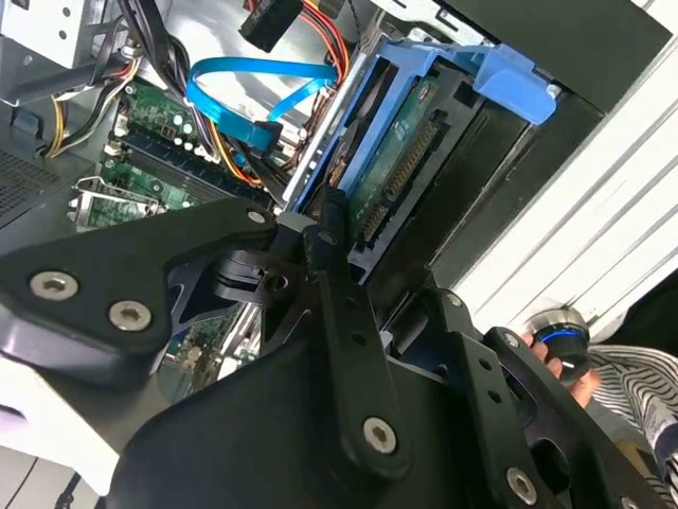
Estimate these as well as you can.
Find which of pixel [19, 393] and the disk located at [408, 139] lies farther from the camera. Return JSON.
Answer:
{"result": "disk located at [408, 139]"}
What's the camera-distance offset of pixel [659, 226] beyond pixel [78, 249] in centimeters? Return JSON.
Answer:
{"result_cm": 32.5}
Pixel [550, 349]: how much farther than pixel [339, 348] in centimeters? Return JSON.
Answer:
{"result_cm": 36.4}
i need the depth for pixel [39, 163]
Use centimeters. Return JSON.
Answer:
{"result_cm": 34.5}
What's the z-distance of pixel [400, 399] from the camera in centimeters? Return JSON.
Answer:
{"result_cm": 8.1}
